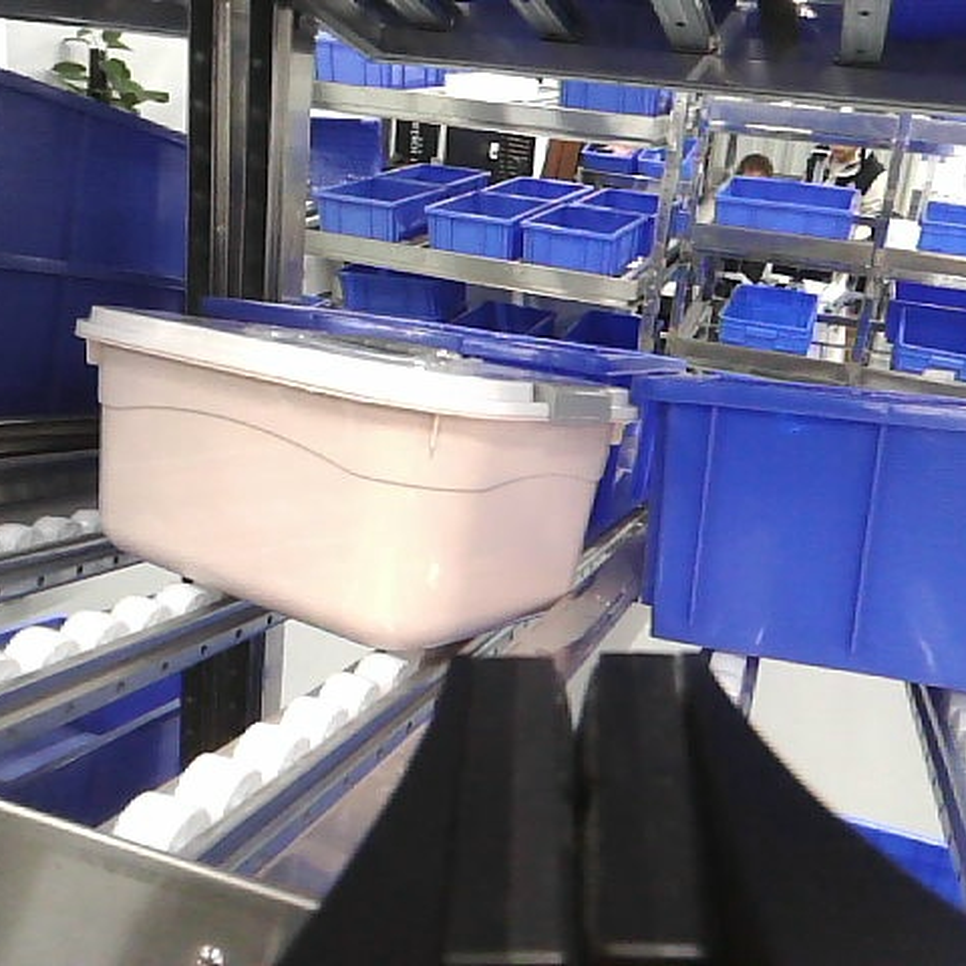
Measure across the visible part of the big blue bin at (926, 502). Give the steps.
Physical size ~ 16.8 cm
Opposite edges: (910, 678), (936, 399)
Apparent size = sqrt((936 - 910)**2 + (678 - 399)**2) = 280 px
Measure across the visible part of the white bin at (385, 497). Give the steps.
Physical size ~ 31.0 cm
Opposite edges: (100, 453), (585, 528)
Apparent size = sqrt((585 - 100)**2 + (528 - 453)**2) = 491 px
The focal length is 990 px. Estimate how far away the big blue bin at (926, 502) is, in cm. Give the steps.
Distance = focal length * physical size / apparent size = 990 * 16.8 / 280 = 59.4 cm
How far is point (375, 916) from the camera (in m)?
0.073
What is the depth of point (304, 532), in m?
0.533
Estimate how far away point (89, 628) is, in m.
0.519
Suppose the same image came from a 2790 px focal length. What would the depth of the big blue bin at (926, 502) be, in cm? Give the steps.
Distance = focal length * physical size / apparent size = 2790 * 16.8 / 280 = 167.4 cm
